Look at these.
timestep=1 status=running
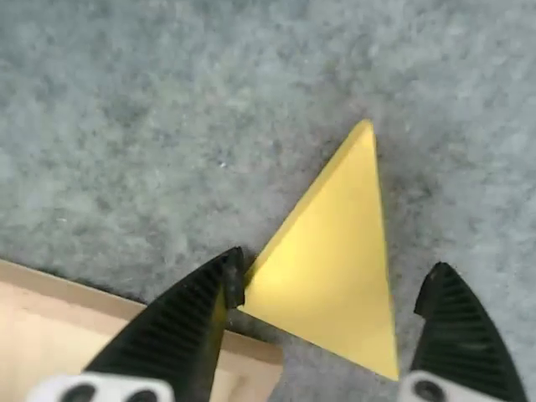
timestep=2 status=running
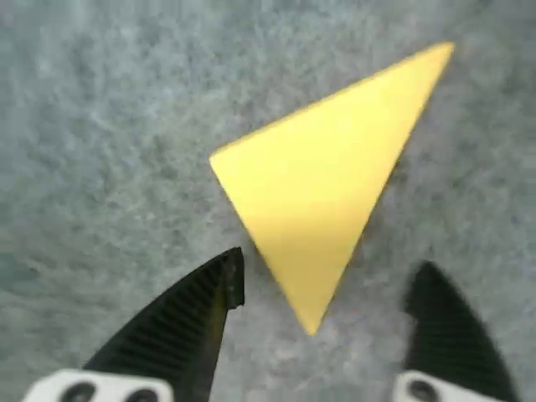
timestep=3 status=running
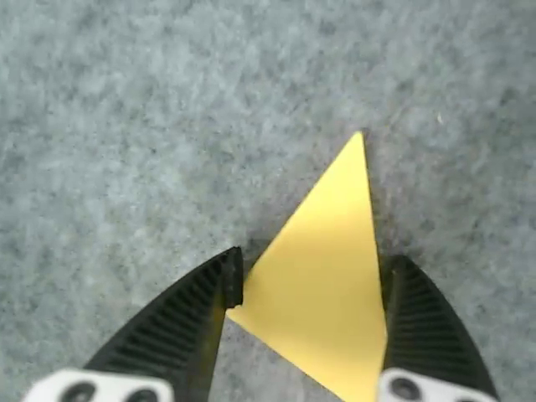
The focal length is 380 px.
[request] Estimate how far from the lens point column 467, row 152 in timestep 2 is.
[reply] The distance between the lens and point column 467, row 152 in timestep 2 is 0.117 metres.
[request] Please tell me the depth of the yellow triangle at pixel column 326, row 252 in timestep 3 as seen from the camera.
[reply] The camera's distance to the yellow triangle at pixel column 326, row 252 in timestep 3 comes out to 0.115 metres.
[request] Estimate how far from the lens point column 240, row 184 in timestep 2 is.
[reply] Point column 240, row 184 in timestep 2 sits 0.115 metres from the camera.
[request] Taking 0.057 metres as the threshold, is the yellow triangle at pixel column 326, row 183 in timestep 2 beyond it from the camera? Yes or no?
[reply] yes
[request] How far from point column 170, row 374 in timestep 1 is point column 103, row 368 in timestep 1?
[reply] The actual distance between point column 103, row 368 in timestep 1 and point column 170, row 374 in timestep 1 is close to 0.013 metres.
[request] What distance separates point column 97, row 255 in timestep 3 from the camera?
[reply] Seen from the camera, point column 97, row 255 in timestep 3 lies at a depth of 0.127 metres.
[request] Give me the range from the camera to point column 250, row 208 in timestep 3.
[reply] In camera coordinates, point column 250, row 208 in timestep 3 has a depth of 0.122 metres.
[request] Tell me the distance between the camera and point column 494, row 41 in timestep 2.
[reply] The camera is separated from point column 494, row 41 in timestep 2 by 0.105 metres.
